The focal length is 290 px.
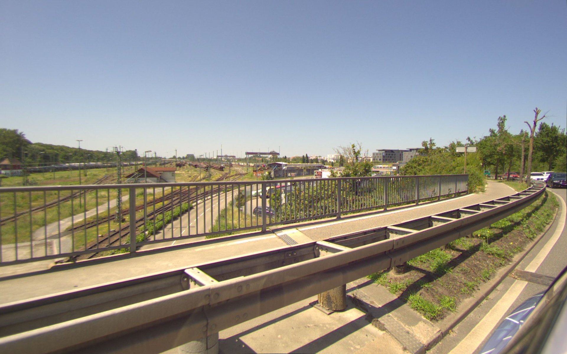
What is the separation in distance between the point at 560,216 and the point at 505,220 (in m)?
4.63

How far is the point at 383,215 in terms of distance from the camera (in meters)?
7.79

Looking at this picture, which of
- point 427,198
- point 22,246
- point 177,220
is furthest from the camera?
point 177,220

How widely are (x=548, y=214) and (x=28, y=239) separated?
46825 millimetres

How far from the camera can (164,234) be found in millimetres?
37220

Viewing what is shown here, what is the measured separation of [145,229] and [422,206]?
36735 mm

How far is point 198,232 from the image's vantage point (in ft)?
126

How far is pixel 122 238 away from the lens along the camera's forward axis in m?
36.4

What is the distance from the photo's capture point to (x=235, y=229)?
125 ft

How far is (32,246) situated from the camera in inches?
1283

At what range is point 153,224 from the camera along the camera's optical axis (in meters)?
39.0

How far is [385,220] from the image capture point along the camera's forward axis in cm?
708

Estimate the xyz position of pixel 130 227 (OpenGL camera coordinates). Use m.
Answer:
(-21.56, -7.51, -42.47)

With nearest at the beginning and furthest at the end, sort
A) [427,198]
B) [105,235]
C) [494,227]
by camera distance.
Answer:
[494,227] → [427,198] → [105,235]

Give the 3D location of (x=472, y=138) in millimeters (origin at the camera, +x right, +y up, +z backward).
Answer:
(39423, 6879, -59873)

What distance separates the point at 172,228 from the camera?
40.4 meters

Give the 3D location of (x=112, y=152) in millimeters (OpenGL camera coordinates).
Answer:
(-24876, 2972, -43639)

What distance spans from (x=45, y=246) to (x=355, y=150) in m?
35.3

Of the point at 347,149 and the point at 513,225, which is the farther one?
the point at 347,149

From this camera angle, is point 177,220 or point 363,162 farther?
point 177,220

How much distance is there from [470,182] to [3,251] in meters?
43.1

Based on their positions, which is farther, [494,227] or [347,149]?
[347,149]

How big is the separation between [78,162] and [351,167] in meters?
54.6
